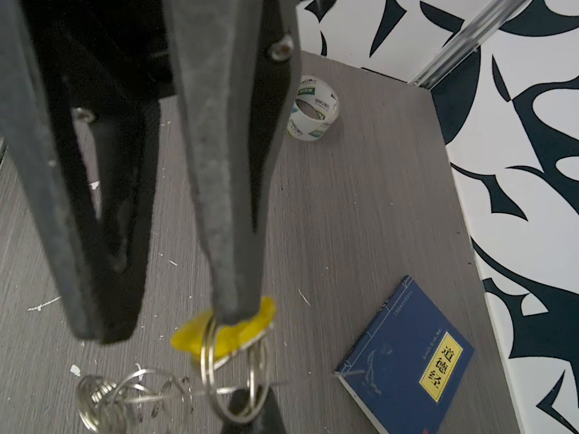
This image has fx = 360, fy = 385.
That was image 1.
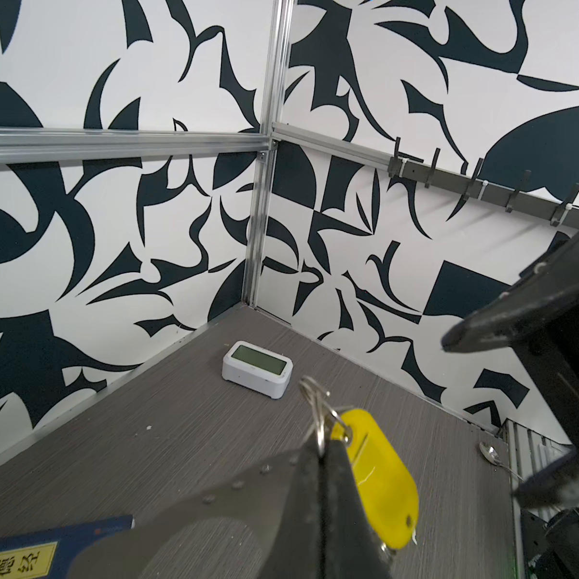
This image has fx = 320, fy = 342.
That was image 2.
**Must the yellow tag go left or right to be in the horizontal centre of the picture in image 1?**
left

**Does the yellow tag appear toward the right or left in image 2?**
left

